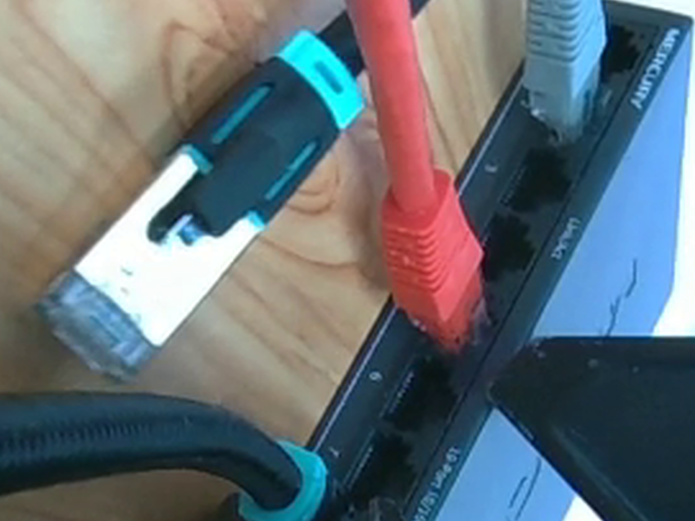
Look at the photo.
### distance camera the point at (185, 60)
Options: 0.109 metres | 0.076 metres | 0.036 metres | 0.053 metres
0.109 metres

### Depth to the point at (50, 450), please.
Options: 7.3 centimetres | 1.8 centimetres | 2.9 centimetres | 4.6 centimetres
7.3 centimetres

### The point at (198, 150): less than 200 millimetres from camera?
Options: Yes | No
Yes

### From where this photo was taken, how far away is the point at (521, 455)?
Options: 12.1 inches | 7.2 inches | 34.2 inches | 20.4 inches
7.2 inches

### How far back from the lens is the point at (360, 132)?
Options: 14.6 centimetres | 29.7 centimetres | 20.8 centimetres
14.6 centimetres

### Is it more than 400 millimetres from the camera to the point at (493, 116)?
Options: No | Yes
No

